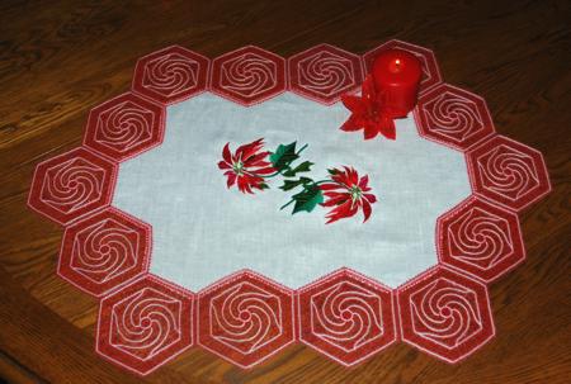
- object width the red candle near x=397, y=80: 6 cm
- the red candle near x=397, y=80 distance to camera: 149 cm
